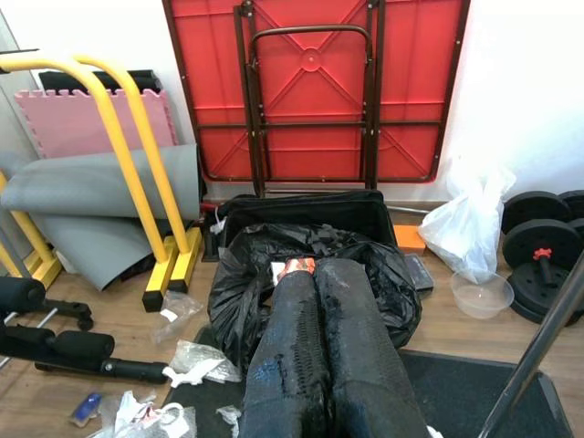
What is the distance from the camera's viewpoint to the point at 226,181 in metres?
1.36

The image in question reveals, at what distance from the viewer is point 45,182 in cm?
110.4

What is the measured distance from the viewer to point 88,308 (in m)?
1.10

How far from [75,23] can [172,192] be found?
24.45 inches

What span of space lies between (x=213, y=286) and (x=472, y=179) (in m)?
0.86

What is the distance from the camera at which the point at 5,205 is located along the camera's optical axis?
1.07m

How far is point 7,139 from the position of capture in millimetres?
1307

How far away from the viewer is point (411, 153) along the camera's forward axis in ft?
4.07

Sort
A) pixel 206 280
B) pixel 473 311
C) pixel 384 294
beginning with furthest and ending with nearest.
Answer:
pixel 206 280, pixel 473 311, pixel 384 294

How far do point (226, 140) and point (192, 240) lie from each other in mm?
375

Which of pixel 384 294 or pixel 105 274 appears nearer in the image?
pixel 384 294

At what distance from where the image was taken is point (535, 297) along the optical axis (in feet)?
3.41

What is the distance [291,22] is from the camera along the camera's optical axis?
1048mm

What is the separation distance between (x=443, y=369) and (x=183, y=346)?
2.261ft

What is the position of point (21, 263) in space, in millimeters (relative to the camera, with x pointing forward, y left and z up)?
(1042, 774, -122)

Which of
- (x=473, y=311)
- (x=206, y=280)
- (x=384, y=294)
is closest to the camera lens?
(x=384, y=294)

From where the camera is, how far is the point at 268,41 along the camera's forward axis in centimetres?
108.2

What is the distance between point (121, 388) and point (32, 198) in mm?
606

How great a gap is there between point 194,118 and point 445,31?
2.634ft

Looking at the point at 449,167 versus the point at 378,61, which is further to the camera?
the point at 449,167

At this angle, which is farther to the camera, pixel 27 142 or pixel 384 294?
pixel 27 142

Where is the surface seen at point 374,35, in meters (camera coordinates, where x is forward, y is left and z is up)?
(1.027, -0.215, 0.510)

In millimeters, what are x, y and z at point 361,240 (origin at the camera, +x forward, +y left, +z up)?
(1051, -183, -59)
